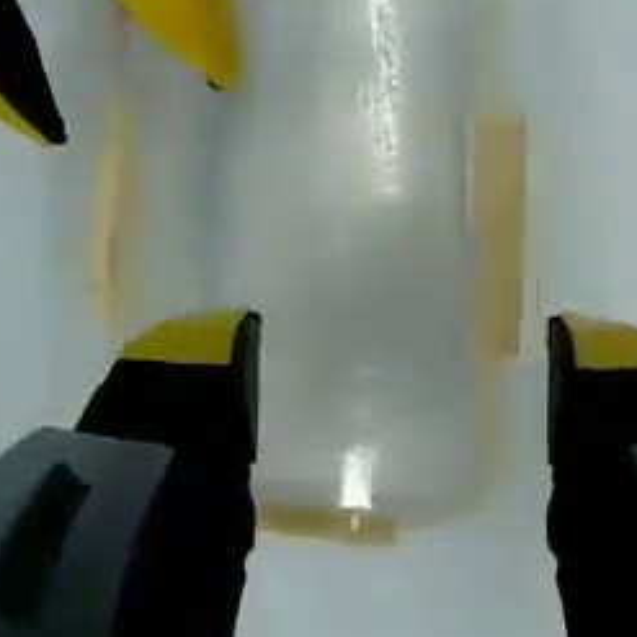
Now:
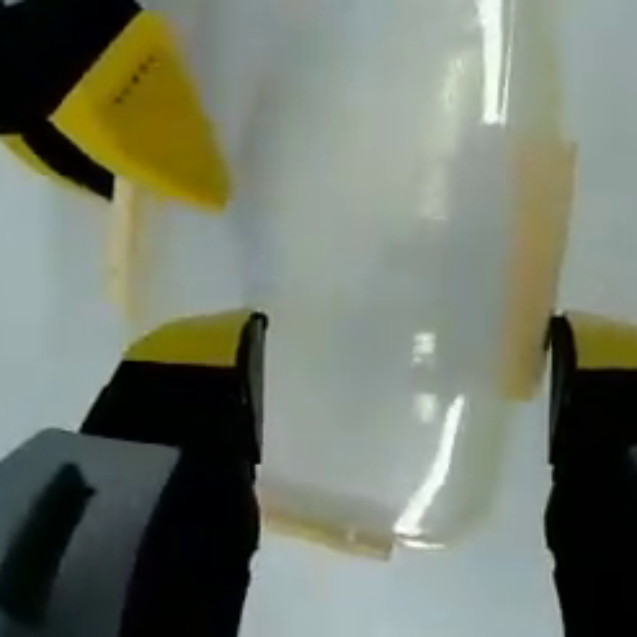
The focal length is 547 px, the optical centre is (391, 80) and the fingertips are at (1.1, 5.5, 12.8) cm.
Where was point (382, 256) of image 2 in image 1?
[355, 257]
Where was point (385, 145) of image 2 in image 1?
[352, 147]
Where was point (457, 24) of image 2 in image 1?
[412, 28]
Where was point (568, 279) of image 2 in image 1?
[529, 269]
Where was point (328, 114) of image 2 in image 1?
[296, 119]
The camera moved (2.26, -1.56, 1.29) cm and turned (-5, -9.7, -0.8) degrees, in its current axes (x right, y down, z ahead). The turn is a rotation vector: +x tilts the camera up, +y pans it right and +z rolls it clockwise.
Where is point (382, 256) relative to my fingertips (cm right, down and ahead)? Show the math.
Match in image 1: (355, 257)
Lens distortion: small
Without the rotation = (355, 257) rotated by (5, 9.7, 0.8) degrees = (446, 206)
Disparity in x = 446 - 382 = 64 px
Pixels from centre = 446 - 391 = 55 px
Depth = (focal length * move right - pixels from centre * move ahead) / disparity = (547 * 2.26 - 55 * 1.29) / 64 = (1236.22 - 70.95) / 64 = 1165.27 / 64 = 18.2 cm
Right of the camera: about -0.3 cm
Down from the camera: about 6.1 cm
Offset = (right, down, depth) - fingertips = (-0.3, 6.1, 18.2) - (1.1, 5.5, 12.8) = (-1.4, 0.6, 5.4) cm
Between the fingers? no
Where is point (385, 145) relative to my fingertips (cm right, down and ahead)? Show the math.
Match in image 1: (352, 147)
Lens distortion: small
Without the rotation = (352, 147) rotated by (5, 9.7, 0.8) degrees = (444, 99)
Disparity in x = 444 - 385 = 59 px
Pixels from centre = 444 - 391 = 53 px
Depth = (focal length * move right - pixels from centre * move ahead) / disparity = (547 * 2.26 - 53 * 1.29) / 59 = (1236.22 - 68.37) / 59 = 1167.85 / 59 = 19.8 cm
Right of the camera = (x - centre x) * depth / focal length = (385 - 391) * 19.8 / 547 = -0.2 cm
Down from the camera = (y - centre y) * depth / focal length = (145 - 80) * 19.8 / 547 = 2.4 cm
Offset = (right, down, depth) - fingertips = (-0.2, 2.4, 19.8) - (1.1, 5.5, 12.8) = (-1.3, -3.1, 7.0) cm
Between the fingers? no
